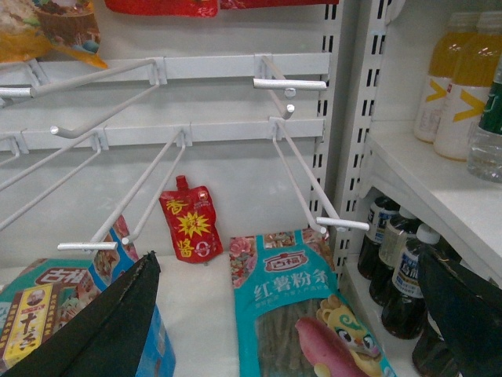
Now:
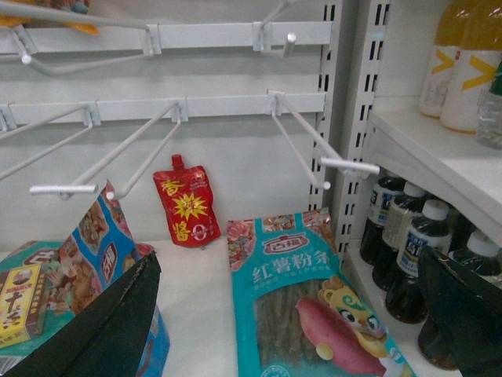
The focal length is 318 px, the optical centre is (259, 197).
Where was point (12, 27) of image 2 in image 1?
[25, 62]
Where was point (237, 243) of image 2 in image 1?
[239, 259]
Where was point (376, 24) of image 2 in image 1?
[373, 53]
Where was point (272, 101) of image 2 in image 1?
[273, 127]
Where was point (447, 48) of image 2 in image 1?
[440, 79]
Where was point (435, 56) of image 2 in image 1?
[429, 85]
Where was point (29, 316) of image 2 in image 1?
[44, 338]
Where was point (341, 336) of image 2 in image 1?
[338, 356]
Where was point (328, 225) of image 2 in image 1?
[326, 242]
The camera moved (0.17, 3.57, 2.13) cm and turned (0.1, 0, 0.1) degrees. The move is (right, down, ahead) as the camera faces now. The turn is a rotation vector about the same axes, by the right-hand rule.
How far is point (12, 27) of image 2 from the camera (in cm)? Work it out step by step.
Match in image 1: (25, 62)
Lens distortion: small
With the camera's turn undone = (25, 62) rotated by (-0.1, 0, -0.1) degrees = (25, 63)
Shift in y = 63 − 27 = 36 px
Pixels from centre = 63 − 197 = -134 px
Depth = (focal length × move down − pixels from centre × move ahead) ÷ shift = (318 × 3.57 − (-134) × 2.13) ÷ 36 = (1135.26 − (-285.42)) ÷ 36 = 1420.68 ÷ 36 = 39.5 cm
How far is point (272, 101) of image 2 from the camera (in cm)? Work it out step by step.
Match in image 1: (273, 127)
Lens distortion: small
With the camera's turn undone = (273, 127) rotated by (-0.1, 0, -0.1) degrees = (273, 128)
Shift in y = 128 − 101 = 27 px
Pixels from centre = 128 − 197 = -69 px
Depth = (focal length × move down − pixels from centre × move ahead) ÷ shift = (318 × 3.57 − (-69) × 2.13) ÷ 27 = (1135.26 − (-146.97)) ÷ 27 = 1282.23 ÷ 27 = 47.5 cm
